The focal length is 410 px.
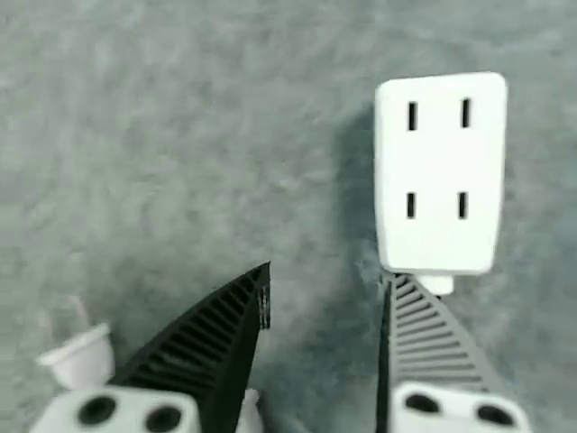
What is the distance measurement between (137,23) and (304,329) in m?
0.117

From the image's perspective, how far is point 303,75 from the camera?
0.125m

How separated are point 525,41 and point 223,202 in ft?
0.321

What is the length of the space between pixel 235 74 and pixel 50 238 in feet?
0.311

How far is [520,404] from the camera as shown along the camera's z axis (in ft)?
0.373

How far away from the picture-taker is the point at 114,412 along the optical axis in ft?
0.237

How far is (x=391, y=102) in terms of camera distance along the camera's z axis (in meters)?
0.103

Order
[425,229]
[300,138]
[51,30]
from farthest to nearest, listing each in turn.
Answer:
[51,30] > [300,138] > [425,229]

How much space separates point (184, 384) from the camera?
8.3 centimetres

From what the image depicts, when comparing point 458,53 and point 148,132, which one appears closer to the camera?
point 458,53

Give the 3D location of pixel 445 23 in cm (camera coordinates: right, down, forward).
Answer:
(4.4, -5.4, 11.4)

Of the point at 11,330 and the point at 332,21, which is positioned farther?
the point at 11,330

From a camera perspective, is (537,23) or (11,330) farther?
(11,330)

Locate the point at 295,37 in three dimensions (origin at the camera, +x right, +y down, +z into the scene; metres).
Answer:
(0.002, -0.055, 0.125)

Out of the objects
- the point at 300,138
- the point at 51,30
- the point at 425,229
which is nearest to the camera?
the point at 425,229

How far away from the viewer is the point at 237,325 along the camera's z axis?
0.338 ft

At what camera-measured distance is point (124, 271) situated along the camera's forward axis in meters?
0.147

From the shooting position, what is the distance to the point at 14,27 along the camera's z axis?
15.4 centimetres

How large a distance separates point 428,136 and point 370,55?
1.36 inches

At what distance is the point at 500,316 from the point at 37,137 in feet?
0.555

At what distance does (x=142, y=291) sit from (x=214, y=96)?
7.2 centimetres

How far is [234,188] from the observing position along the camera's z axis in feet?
0.438

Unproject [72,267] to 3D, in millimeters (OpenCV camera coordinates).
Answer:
(-81, 19, 154)
